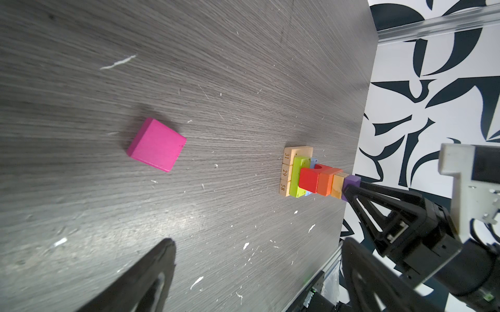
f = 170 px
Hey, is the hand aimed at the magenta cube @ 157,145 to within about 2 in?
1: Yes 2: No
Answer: 2
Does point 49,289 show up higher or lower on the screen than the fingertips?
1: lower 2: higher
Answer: 1
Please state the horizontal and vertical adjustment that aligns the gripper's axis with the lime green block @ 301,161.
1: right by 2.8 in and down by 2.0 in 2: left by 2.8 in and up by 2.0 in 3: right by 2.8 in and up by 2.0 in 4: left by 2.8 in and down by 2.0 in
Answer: 1
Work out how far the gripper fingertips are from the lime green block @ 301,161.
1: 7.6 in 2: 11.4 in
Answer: 1
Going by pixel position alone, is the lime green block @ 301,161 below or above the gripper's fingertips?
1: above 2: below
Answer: 1
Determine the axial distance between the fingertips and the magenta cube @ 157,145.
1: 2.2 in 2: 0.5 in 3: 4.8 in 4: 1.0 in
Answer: 1
